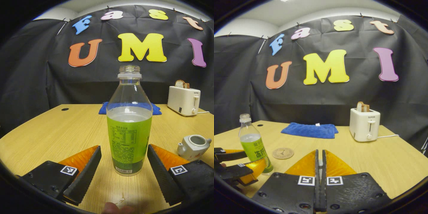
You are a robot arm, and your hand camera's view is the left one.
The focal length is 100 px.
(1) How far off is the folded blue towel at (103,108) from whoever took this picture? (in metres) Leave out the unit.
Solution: 0.509
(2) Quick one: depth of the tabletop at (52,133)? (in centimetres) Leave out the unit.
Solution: 28.5
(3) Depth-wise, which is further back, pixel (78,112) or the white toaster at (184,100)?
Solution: pixel (78,112)
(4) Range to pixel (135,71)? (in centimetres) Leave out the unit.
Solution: 9.9
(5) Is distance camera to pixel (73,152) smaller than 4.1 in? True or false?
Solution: False
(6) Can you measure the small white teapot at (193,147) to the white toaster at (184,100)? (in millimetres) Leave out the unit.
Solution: 340
